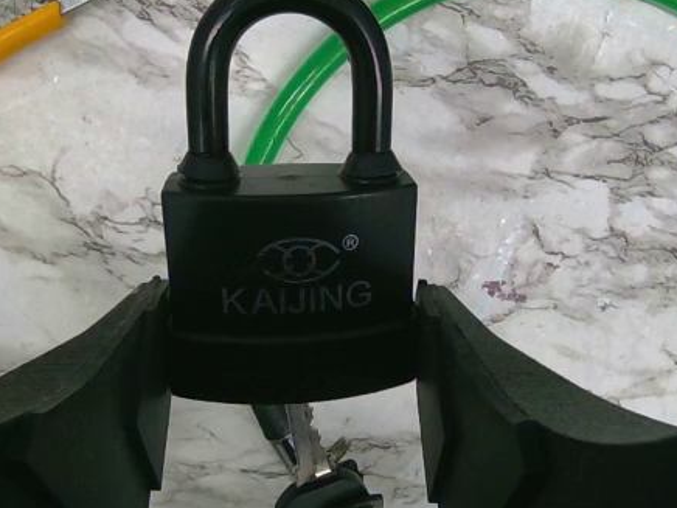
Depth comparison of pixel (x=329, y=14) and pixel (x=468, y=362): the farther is pixel (x=329, y=14).
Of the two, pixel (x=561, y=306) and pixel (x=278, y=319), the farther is pixel (x=561, y=306).
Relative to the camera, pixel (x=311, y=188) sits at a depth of 125mm.
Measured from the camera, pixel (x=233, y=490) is 350mm away.
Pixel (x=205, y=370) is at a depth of 129mm.
